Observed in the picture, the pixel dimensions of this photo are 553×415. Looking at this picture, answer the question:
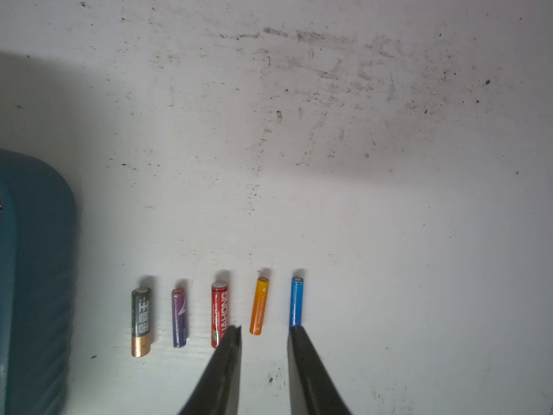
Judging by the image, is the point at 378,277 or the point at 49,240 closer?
the point at 49,240

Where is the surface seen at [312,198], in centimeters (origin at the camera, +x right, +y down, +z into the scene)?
(3.0, -0.7, 20.1)

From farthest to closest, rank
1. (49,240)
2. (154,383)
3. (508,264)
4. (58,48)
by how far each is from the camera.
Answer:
(508,264) > (154,383) > (58,48) > (49,240)

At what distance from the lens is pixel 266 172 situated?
0.193 metres

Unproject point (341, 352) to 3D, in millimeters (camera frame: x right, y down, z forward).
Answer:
(57, 121, 214)

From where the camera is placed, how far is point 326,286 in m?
0.208

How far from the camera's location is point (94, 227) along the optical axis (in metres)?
0.175

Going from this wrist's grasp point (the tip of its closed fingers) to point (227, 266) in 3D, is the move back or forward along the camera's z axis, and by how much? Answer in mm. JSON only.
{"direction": "forward", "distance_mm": 98}

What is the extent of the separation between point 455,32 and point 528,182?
14.4 centimetres

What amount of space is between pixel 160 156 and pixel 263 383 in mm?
201

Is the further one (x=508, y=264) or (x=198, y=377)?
(x=508, y=264)

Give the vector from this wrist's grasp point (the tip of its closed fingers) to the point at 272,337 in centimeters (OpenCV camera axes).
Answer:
(0.2, 5.5, 10.8)

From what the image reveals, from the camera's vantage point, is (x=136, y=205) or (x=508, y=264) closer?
(x=136, y=205)

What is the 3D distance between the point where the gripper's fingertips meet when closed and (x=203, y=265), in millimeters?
110

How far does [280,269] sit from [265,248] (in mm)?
22

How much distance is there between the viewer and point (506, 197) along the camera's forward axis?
22.9 centimetres

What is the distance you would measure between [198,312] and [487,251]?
266 mm

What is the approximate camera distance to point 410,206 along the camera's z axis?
0.705 feet

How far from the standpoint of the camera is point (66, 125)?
0.167m

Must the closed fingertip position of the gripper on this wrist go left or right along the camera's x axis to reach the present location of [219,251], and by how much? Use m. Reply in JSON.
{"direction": "left", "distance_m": 0.041}

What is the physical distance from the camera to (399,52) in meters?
0.205

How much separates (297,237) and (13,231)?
0.587 feet

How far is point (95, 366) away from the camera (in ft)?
0.599

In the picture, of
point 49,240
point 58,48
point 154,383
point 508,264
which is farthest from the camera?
point 508,264

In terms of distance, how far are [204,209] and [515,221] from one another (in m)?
0.283

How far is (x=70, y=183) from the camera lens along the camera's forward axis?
170 millimetres

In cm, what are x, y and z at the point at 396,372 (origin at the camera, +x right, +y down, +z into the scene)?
(11.0, 14.2, 22.4)
